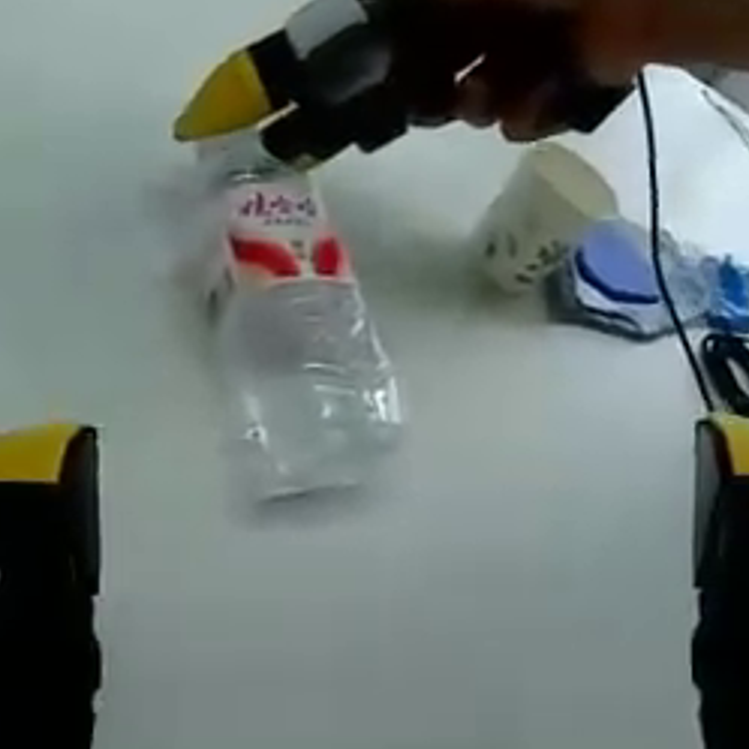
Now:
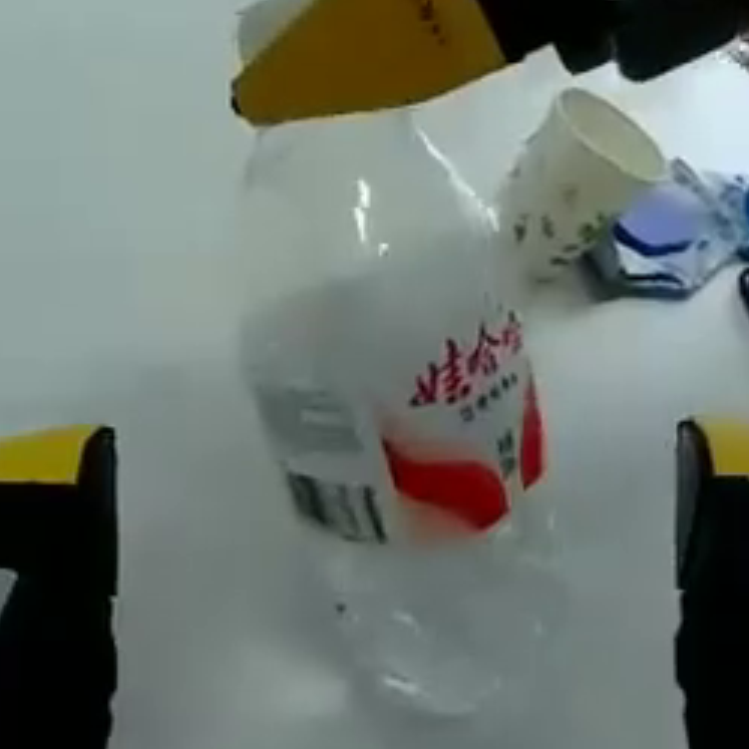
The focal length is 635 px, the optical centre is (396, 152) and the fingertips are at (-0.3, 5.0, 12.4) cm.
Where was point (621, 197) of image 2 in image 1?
[573, 230]
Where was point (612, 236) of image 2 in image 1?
[573, 268]
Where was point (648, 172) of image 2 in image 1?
[596, 212]
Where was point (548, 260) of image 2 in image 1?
[514, 276]
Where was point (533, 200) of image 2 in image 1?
[505, 222]
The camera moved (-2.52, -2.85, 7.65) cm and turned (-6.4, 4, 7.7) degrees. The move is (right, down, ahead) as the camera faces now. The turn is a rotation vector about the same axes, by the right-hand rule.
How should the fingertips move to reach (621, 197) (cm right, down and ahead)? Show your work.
Match in image 1: (573, 230)
Lens distortion: small
Without the rotation = (573, 230) rotated by (6.4, -4, -7.7) degrees = (529, 137)
Shift in x = 529 - 621 = -92 px
Pixels from centre = 529 - 396 = 133 px
Depth = (focal length * move right - pixels from centre * move ahead) / shift = (635 * (-2.52) - 133 * 7.65) / (-92) = (-1600.2 - 1017.45) / (-92) = -2617.65 / (-92) = 28.5 cm
Right of the camera ≈ 10.6 cm
Down from the camera ≈ 2.1 cm
Offset = (right, down, depth) - fingertips = (10.6, 2.1, 28.5) - (-0.3, 5.0, 12.4) = (10.9, -2.9, 16.1) cm
Would the fingertips close on that exact spot? no
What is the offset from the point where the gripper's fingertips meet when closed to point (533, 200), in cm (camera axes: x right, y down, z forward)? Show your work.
Match in image 1: (505, 222)
Lens distortion: small
Without the rotation = (505, 222) rotated by (6.4, -4, -7.7) degrees = (463, 139)
Shift in x = 463 - 533 = -70 px
Pixels from centre = 463 - 396 = 67 px
Depth = (focal length * move right - pixels from centre * move ahead) / shift = (635 * (-2.52) - 67 * 7.65) / (-70) = (-1600.2 - 512.55) / (-70) = -2112.75 / (-70) = 30.2 cm
Right of the camera = (x - centre x) * depth / focal length = (533 - 396) * 30.2 / 635 = 6.5 cm
Down from the camera = (y - centre y) * depth / focal length = (200 - 152) * 30.2 / 635 = 2.3 cm
Offset = (right, down, depth) - fingertips = (6.5, 2.3, 30.2) - (-0.3, 5.0, 12.4) = (6.8, -2.7, 17.8) cm
Would the fingertips close on that exact spot? no
